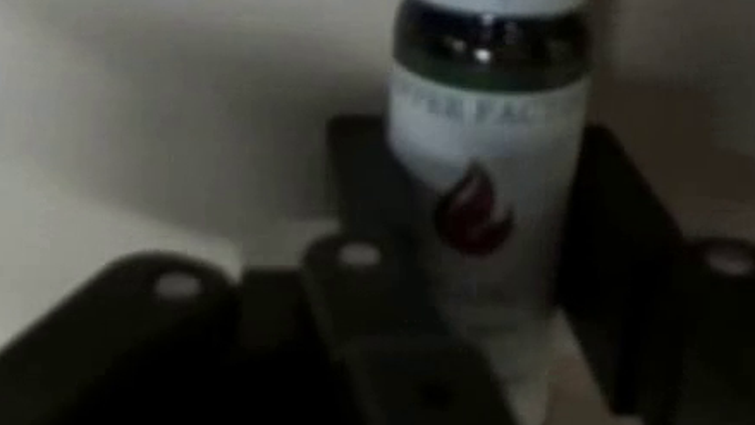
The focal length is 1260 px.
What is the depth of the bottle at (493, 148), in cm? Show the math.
Actual span ≈ 2.3 cm
Edges: (385, 138), (579, 156)
Apparent span = √((579 − 385)² + (156 − 138)²) = 195 px
Distance = focal length × actual span ÷ apparent span = 1260 × 2.3 ÷ 195 = 14.9 cm
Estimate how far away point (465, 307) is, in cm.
15.3
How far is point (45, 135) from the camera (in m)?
0.172
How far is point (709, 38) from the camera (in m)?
0.168
